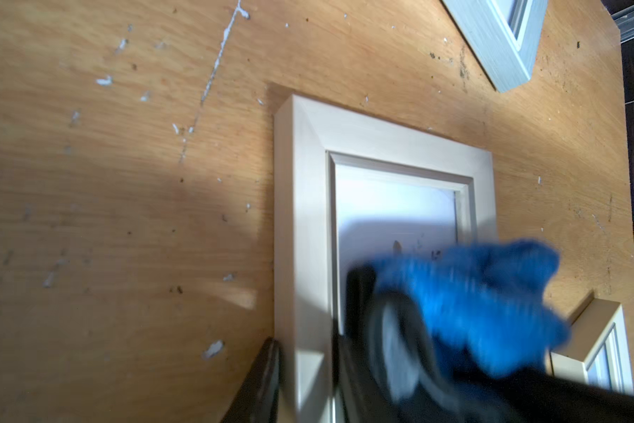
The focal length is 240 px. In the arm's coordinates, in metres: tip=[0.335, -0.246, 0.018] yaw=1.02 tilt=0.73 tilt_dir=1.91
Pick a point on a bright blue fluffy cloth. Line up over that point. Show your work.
Bright blue fluffy cloth: at (489, 300)
Spot straight below the gripper: (302, 346)
Gap right in the picture ≈ 0.060 m
Gap up in the picture ≈ 0.018 m
Picture right, in the arm's axes = (cos(yaw), sin(yaw)) = (cos(1.02), sin(1.02)) = (0.523, 0.852)
Picture up, in the arm's axes = (-sin(yaw), cos(yaw)) = (-0.852, 0.523)
Move = gap right * picture right + gap up * picture up = 0.060 * (0.523, 0.852) + 0.018 * (-0.852, 0.523) = (0.016, 0.061) m
Target = tip + move = (0.335, -0.246) + (0.016, 0.061) = (0.351, -0.185) m
Length of the move = sqrt(0.016^2 + 0.061^2) = 0.063 m
Lined up before moving (within 0.02 m)? 0.063 >= 0.02, so no
